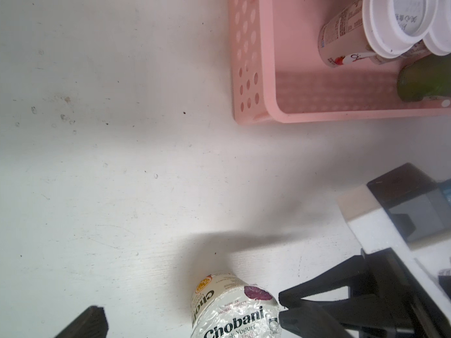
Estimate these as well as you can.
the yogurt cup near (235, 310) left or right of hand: right
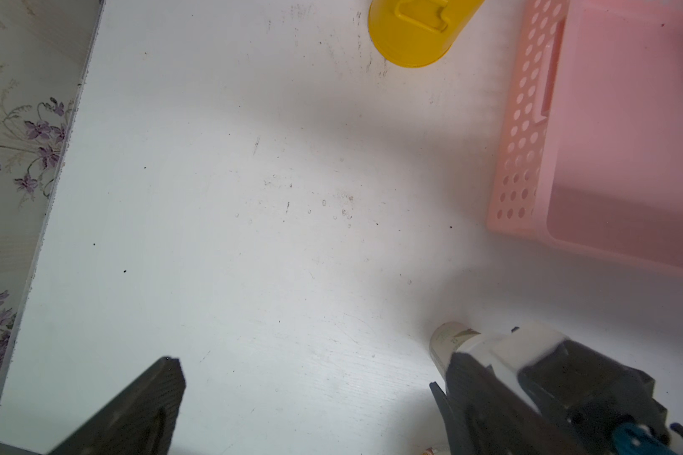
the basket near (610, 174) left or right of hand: right
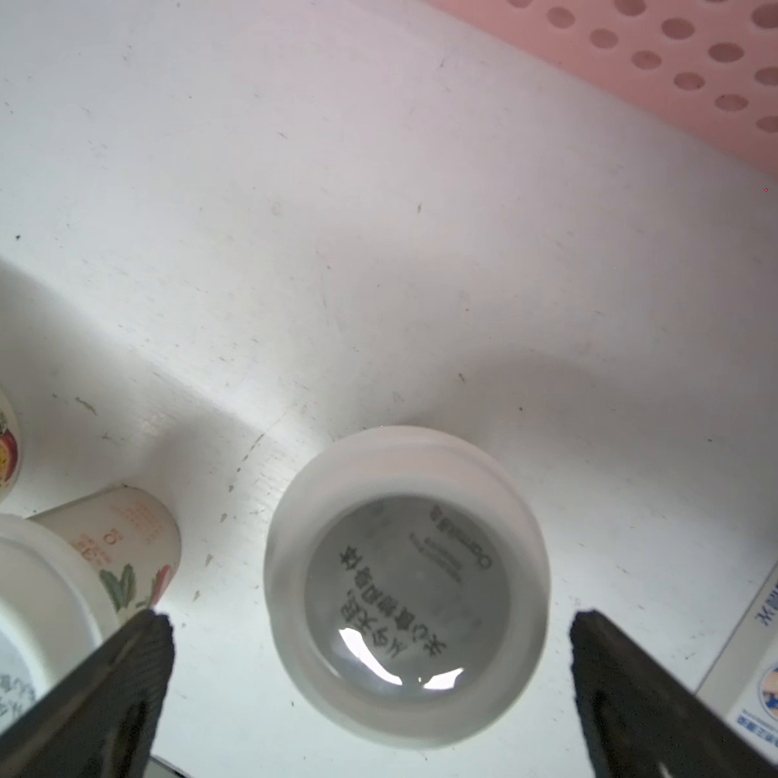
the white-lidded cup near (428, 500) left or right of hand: right
